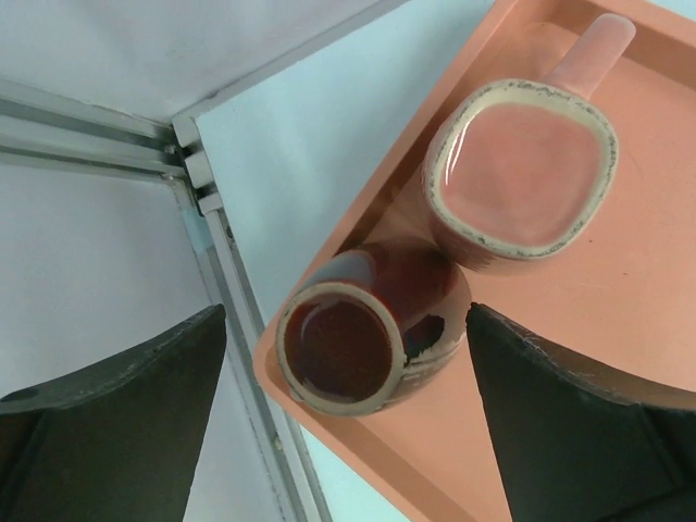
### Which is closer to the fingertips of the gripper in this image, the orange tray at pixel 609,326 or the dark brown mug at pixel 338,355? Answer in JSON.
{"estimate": "dark brown mug"}

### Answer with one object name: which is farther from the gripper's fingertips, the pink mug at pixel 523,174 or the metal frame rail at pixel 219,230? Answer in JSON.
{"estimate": "metal frame rail"}

